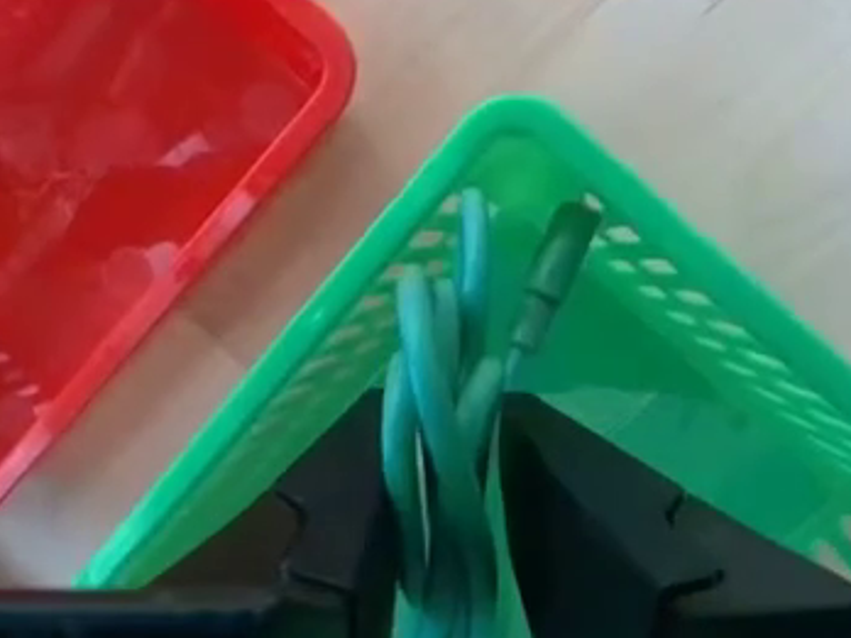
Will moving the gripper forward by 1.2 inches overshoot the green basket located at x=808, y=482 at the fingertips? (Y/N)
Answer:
N
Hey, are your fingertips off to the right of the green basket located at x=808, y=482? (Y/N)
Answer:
N
